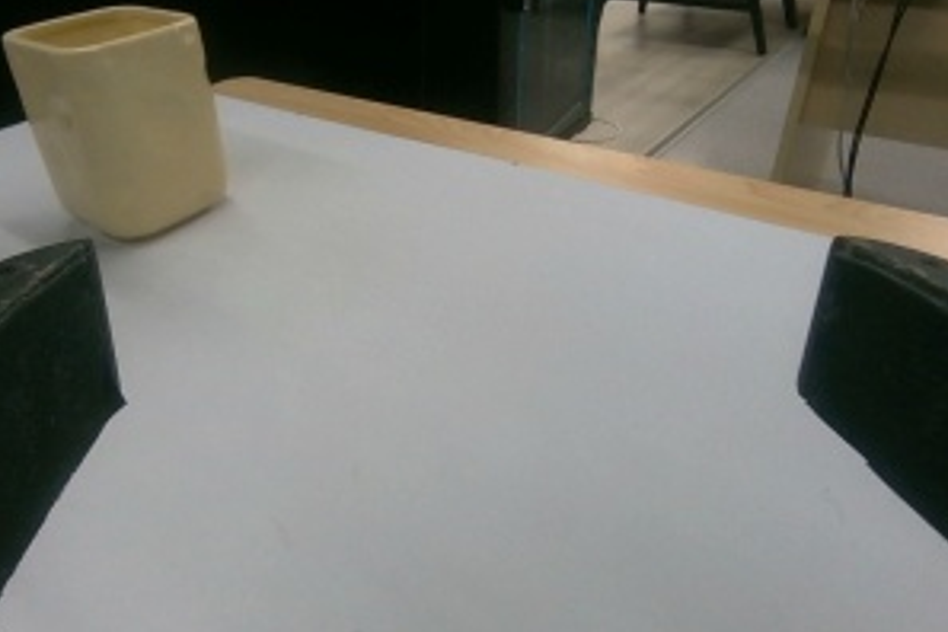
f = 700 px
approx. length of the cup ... 138 mm.
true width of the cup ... 98 mm.
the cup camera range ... 341 mm.
